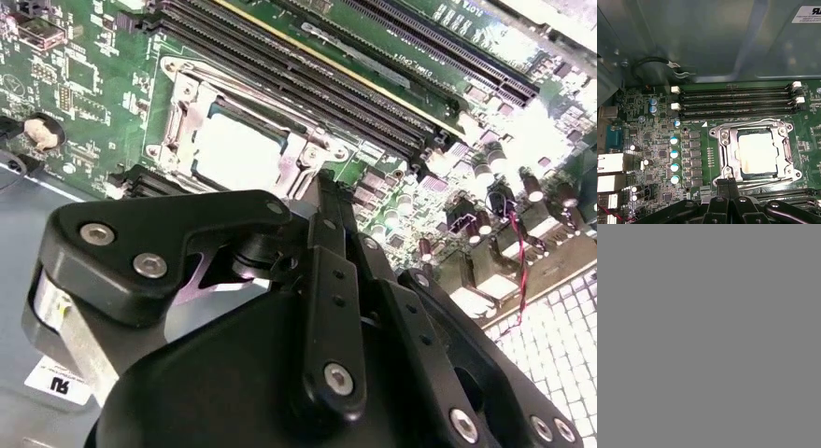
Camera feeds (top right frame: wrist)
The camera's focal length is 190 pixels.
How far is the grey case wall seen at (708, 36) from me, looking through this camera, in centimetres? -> 15.7 centimetres.
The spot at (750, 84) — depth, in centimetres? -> The depth is 23.5 centimetres.
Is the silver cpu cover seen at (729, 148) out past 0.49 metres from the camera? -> no
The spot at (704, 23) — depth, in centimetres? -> Depth: 14.2 centimetres.
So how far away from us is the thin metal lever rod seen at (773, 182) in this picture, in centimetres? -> Close to 20.2 centimetres.
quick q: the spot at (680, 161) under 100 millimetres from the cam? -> no
